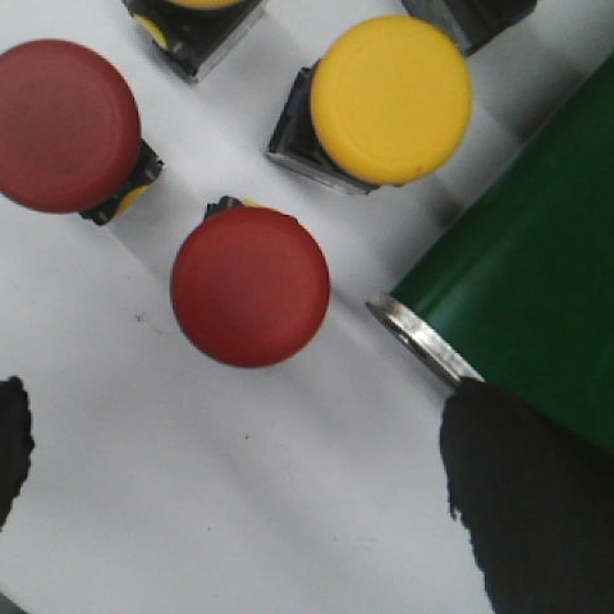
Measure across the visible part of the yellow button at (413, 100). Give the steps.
Real size ~ 3.8 cm
Opposite edges: (311, 100), (471, 100)
Size in pixels = 471 - 311 = 160 px
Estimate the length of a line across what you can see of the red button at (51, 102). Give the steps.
Real size ~ 3.8 cm
Opposite edges: (46, 39), (61, 213)
Size in pixels = sqrt((61 - 46)**2 + (213 - 39)**2) = 175 px
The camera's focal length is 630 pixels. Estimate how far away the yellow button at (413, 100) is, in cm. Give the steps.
Depth = focal length * real size / size in pixels = 630 * 3.8 / 160 = 15.0 cm
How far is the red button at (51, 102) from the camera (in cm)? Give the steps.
Depth = focal length * real size / size in pixels = 630 * 3.8 / 175 = 13.7 cm
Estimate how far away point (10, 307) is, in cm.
21.7
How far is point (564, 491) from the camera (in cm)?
7.7
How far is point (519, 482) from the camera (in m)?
0.086
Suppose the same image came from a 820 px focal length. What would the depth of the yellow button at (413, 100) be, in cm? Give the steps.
Depth = focal length * real size / size in pixels = 820 * 3.8 / 160 = 19.5 cm
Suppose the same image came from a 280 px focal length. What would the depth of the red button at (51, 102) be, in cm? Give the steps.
Depth = focal length * real size / size in pixels = 280 * 3.8 / 175 = 6.1 cm
